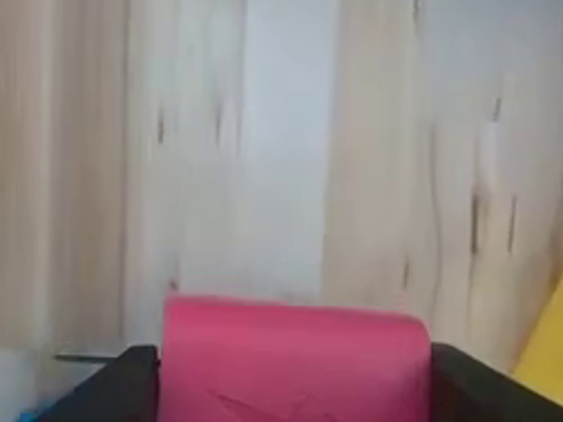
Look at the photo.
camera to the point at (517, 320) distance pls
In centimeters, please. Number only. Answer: 38.8
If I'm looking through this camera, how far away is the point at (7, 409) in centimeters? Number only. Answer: 32.8
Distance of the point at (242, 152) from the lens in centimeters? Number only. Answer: 34.4
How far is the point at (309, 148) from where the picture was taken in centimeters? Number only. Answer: 35.2
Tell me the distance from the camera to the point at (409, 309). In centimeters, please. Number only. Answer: 37.3
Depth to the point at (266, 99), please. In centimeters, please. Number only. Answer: 34.5
